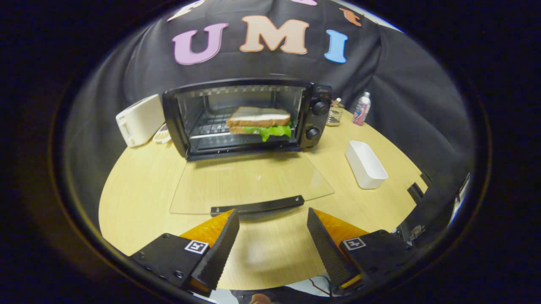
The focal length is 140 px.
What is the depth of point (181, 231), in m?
0.157
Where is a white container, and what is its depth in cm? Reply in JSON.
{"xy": [369, 180], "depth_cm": 24.5}
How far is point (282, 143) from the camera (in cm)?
31.3
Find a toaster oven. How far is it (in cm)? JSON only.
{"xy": [201, 104], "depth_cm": 32.4}
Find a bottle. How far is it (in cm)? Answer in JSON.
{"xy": [363, 104], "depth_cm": 49.3}
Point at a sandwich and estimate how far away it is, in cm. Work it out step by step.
Location: (265, 121)
Opposite edges: (226, 121), (290, 126)
Span in the image = √((290 - 226)² + (126 - 121)²) = 64 px
True span ≈ 11.5 cm
Distance from the camera = focal length · true span / span in the image = 140 · 11.5 / 64 = 25.2 cm
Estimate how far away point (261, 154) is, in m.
0.323
